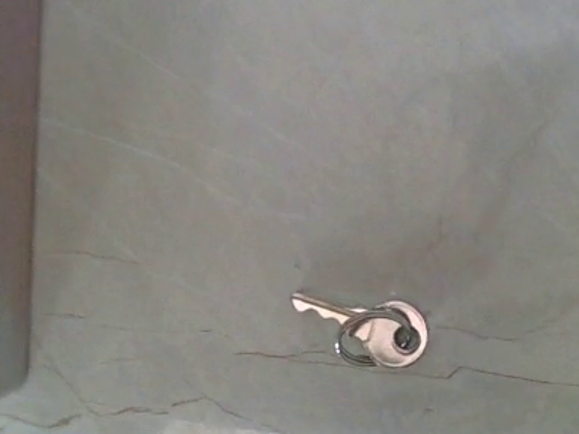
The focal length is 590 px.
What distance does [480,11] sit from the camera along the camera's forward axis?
0.11 m

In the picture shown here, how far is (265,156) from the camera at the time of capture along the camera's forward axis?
12.7 centimetres

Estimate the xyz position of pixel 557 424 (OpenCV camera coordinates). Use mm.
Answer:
(54, 42, 113)

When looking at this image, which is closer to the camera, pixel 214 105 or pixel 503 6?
pixel 503 6

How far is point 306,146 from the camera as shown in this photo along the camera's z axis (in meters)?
0.12

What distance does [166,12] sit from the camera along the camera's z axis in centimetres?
13.0

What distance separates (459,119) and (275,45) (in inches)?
1.56

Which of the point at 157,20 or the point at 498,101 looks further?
the point at 157,20

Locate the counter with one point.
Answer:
[525, 123]

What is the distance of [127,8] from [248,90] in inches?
1.31

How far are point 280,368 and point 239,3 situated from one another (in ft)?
0.26

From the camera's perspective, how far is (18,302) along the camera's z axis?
0.501ft

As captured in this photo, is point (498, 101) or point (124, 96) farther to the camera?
point (124, 96)

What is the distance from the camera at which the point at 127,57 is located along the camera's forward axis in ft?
0.44

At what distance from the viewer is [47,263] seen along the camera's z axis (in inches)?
5.98

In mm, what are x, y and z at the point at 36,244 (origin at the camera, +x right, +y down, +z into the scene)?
(-64, 7, 152)

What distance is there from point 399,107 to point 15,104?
0.284 feet

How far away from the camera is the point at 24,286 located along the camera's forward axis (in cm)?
15.3
